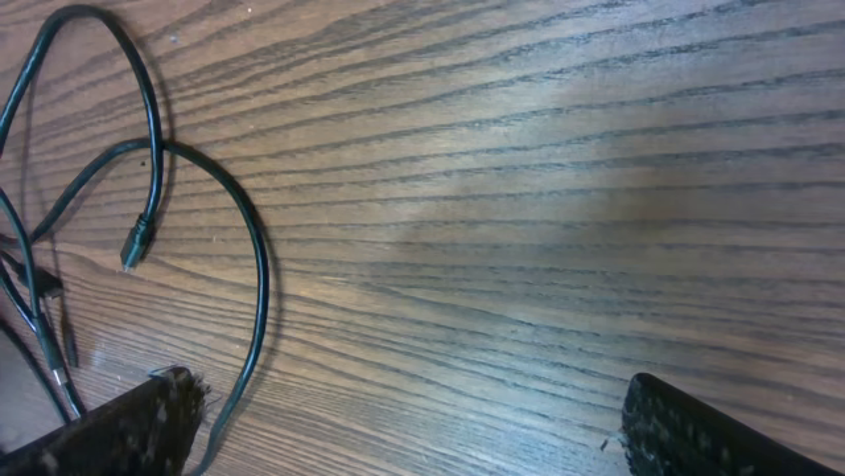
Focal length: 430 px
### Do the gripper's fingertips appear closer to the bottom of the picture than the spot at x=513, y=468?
No.

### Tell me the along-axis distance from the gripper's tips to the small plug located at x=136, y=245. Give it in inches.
Roughly 4.9 in ahead of the tips.

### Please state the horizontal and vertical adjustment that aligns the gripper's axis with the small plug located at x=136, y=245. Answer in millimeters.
Move the gripper 146 mm left and 24 mm down.

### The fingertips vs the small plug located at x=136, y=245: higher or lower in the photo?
In the photo, the fingertips appear lower than the small plug located at x=136, y=245.

